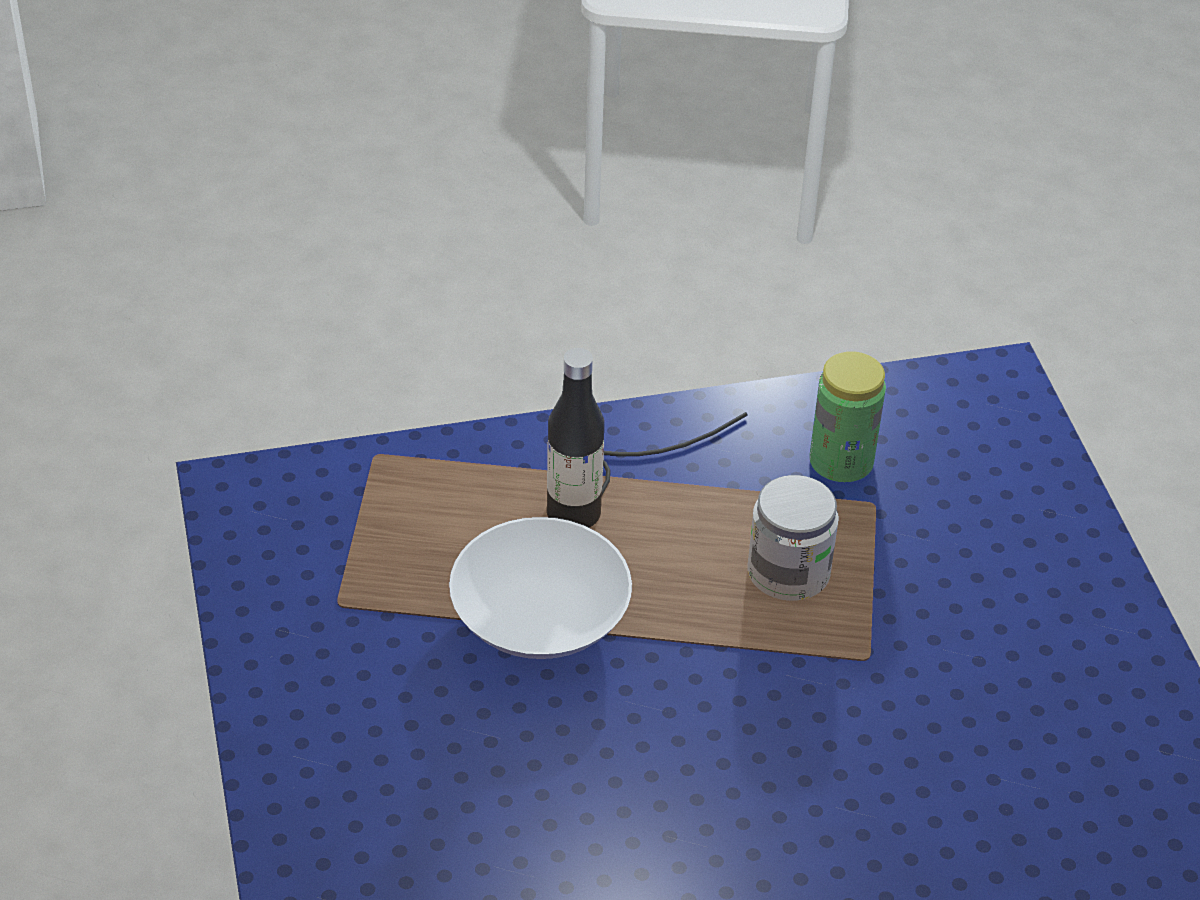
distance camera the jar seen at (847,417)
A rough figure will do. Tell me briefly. Maybe 2.6 meters.
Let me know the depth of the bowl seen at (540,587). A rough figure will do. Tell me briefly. Approximately 2.5 meters.
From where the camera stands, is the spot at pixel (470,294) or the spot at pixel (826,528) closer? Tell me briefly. The spot at pixel (826,528) is nearer the lens.
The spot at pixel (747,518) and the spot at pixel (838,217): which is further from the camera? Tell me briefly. It's the spot at pixel (838,217).
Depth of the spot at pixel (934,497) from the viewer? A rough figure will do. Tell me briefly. Estimated at 2.6 meters.
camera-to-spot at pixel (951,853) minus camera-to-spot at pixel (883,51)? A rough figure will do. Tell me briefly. Just about -2.3 meters.
